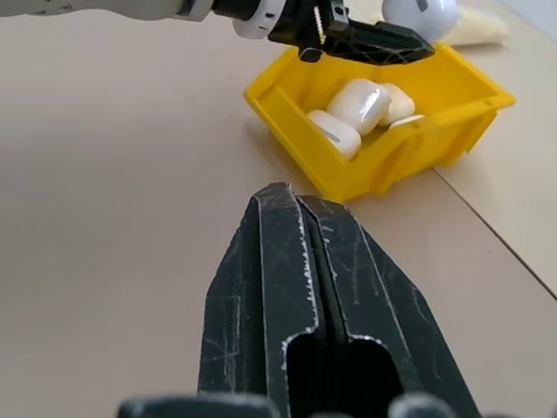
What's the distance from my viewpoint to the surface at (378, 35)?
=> 28.2 centimeters.
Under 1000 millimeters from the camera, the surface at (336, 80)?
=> yep
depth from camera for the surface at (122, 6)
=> That's 23.6 centimeters.
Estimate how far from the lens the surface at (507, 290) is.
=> The camera is 34.8 centimeters from the surface at (507, 290).
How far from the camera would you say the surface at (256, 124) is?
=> Estimated at 38.9 centimeters.
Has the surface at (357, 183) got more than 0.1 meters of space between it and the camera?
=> yep
